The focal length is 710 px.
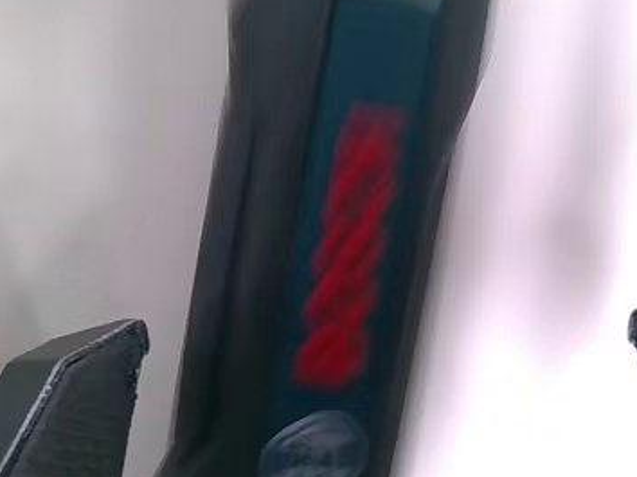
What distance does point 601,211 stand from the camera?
0.119 metres

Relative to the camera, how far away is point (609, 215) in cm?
11.9

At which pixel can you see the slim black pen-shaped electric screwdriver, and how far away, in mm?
(331, 315), 87 mm

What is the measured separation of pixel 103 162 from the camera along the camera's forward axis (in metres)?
0.123

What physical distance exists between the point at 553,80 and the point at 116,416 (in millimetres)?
87

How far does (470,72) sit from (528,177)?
0.099 ft

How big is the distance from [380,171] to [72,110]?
0.208 ft

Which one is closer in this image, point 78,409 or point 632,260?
point 78,409

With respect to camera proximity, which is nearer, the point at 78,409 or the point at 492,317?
the point at 78,409

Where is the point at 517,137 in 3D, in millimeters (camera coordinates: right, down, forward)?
(34, -17, 120)

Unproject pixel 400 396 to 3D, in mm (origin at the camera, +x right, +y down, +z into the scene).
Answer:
(11, 21, 93)

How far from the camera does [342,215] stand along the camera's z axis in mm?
87

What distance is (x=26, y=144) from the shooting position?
0.125m

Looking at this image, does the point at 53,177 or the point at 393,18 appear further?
the point at 53,177

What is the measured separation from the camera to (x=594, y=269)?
11.8 centimetres

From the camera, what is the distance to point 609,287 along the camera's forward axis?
11.7 centimetres

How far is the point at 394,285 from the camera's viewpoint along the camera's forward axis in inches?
3.53

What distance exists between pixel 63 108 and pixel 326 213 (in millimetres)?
62
